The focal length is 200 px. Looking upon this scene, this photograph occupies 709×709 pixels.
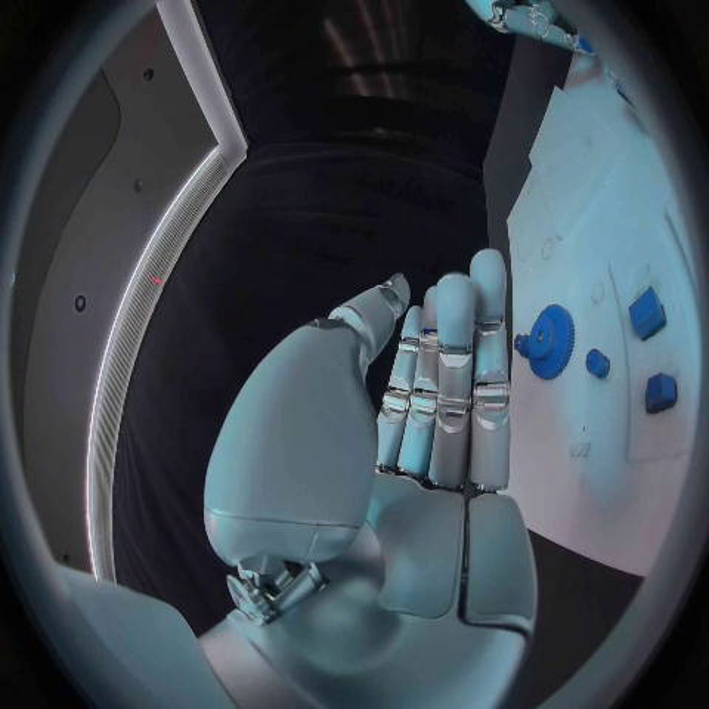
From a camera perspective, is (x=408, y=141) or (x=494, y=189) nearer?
(x=494, y=189)

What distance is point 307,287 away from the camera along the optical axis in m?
0.63

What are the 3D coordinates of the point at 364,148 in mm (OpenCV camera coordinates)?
(28, -788, 769)

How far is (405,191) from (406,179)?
6.4cm

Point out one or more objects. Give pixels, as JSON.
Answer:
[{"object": "gear", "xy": [551, 340]}]

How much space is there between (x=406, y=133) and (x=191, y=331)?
1.26m

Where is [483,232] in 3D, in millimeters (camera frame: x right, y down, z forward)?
(456, -355, 596)

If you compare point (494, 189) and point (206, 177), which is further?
point (206, 177)

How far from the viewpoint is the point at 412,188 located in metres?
0.66

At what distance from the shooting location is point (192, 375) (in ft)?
2.03

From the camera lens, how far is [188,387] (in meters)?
0.61

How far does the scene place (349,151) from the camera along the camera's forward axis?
778 mm

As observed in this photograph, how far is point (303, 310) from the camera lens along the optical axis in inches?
24.03

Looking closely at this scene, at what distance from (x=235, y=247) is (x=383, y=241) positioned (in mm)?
629

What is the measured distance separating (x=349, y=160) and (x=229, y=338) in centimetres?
80.0

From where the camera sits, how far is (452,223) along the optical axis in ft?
1.97

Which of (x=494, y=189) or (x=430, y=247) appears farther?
(x=430, y=247)

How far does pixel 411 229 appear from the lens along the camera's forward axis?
0.62m
